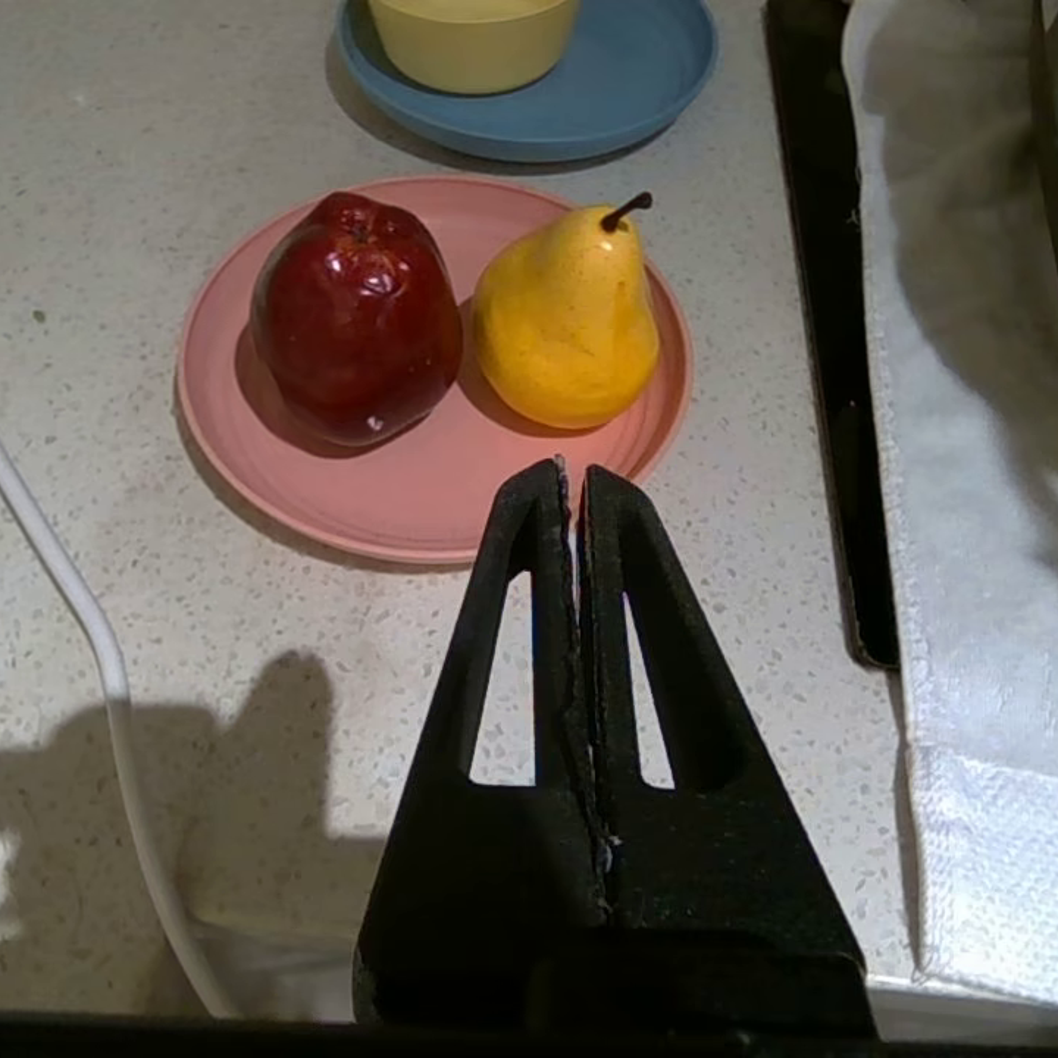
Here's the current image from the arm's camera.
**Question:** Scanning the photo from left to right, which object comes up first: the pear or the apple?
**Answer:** the apple

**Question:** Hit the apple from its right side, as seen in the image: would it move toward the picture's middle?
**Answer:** no

